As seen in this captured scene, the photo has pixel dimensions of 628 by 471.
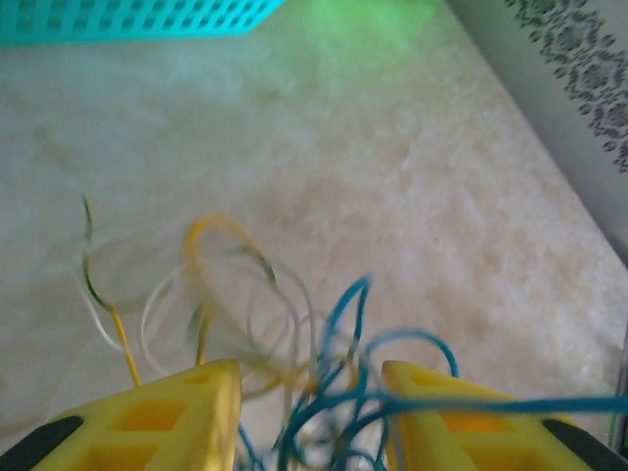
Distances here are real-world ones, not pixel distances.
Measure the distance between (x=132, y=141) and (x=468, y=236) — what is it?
251mm

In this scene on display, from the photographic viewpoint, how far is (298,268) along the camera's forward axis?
0.671ft

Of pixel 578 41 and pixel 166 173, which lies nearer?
pixel 166 173

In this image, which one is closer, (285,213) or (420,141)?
(285,213)

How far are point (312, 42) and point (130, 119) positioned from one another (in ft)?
0.551

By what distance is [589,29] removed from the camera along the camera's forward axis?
0.480 metres

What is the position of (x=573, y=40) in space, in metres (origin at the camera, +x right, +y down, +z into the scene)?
(0.344, -0.256, 0.493)

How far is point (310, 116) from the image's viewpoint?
0.845ft

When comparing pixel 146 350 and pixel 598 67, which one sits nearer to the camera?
pixel 146 350

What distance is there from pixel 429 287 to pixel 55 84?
9.26 inches

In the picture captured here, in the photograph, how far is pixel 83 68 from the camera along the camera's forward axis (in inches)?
7.09

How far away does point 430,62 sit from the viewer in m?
0.397

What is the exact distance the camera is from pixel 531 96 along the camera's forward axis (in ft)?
1.792

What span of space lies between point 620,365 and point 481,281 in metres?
0.208

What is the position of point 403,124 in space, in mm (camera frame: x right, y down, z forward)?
(80, -95, 321)

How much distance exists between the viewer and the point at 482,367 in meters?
0.256

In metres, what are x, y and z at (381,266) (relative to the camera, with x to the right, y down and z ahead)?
(0.046, 0.017, 0.240)

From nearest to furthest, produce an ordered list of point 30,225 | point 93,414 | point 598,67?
point 93,414, point 30,225, point 598,67

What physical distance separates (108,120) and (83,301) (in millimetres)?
86

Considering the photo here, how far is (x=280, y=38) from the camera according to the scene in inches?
10.71

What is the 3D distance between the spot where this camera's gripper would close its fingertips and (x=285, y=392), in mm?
89

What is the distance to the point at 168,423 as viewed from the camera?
7.3 centimetres

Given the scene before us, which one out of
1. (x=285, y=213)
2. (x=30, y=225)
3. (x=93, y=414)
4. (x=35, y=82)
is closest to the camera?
(x=93, y=414)

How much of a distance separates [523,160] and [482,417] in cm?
44.0

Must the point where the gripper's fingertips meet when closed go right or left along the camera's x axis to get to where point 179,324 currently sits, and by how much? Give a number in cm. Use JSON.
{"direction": "left", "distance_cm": 5.4}

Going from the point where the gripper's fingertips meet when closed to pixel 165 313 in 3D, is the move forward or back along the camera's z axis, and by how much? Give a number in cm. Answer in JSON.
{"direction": "forward", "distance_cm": 6.5}

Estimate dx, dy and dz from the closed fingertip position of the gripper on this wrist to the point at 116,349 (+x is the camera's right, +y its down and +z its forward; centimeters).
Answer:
(-7.3, 0.7, 5.0)
